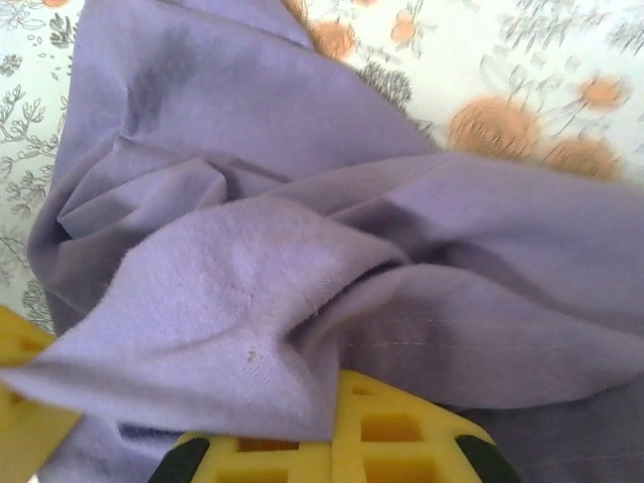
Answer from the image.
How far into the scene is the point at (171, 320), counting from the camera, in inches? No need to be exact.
Approx. 3 inches.
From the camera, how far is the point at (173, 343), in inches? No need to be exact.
Approx. 3 inches.
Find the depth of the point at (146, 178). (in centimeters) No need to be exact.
Approx. 18 centimeters.
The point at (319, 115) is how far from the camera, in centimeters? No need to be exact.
Approx. 20 centimeters.
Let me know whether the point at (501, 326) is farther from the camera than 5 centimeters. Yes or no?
Yes.
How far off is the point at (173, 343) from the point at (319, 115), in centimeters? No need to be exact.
Approx. 15 centimeters.
